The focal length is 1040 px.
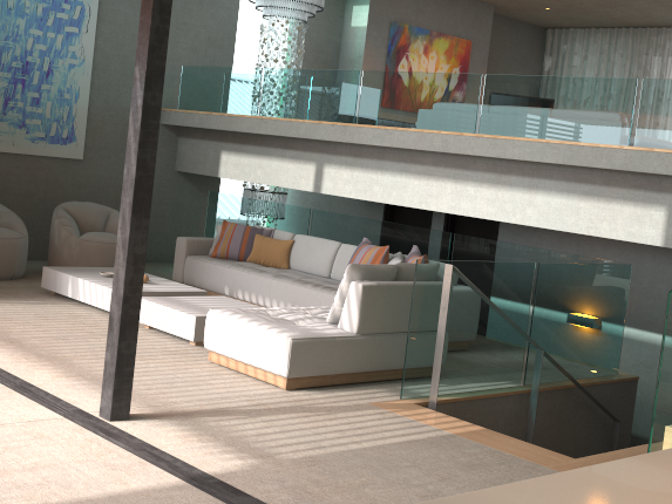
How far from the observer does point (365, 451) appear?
5818mm

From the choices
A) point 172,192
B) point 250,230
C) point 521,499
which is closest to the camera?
point 521,499

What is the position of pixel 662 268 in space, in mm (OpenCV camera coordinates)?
(3208, 169, 10021)

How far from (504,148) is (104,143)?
5.69 meters

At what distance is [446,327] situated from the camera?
740 cm

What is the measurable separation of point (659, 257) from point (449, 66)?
657 centimetres

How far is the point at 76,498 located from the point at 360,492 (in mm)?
1325

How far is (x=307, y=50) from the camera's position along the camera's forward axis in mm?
14596

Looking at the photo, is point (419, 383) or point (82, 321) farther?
point (82, 321)

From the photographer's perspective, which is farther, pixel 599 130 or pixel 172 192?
pixel 172 192

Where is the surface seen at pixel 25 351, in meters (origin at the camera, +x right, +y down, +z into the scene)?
(-2.18, 0.70, 7.51)

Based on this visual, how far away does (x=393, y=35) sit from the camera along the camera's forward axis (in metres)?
14.9

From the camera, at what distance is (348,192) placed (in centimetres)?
1098

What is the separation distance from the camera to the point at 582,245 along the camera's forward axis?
10.7 metres

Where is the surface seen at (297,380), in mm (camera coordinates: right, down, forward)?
(-260, 874, 7133)

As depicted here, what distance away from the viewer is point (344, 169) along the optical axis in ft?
36.3

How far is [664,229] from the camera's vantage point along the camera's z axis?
26.8ft

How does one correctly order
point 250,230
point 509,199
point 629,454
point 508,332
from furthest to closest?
point 250,230 → point 509,199 → point 508,332 → point 629,454

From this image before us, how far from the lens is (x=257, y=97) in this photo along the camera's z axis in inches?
475

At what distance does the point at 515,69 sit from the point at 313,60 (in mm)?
4517

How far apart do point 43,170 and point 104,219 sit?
1.13 meters

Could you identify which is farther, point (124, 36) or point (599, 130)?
point (124, 36)

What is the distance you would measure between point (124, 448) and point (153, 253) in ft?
26.6
